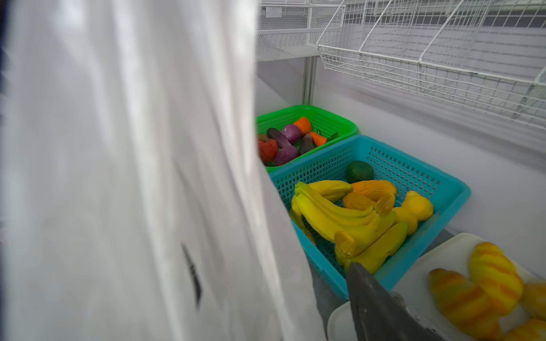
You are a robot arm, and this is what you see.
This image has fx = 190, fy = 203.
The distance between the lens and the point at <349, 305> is 301 millimeters.
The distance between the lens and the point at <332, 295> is 324 millimeters.
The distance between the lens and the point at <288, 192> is 437 millimeters.
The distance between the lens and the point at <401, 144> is 499 millimeters.
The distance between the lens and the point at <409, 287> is 326 millimeters.
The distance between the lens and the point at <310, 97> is 741 millimeters.
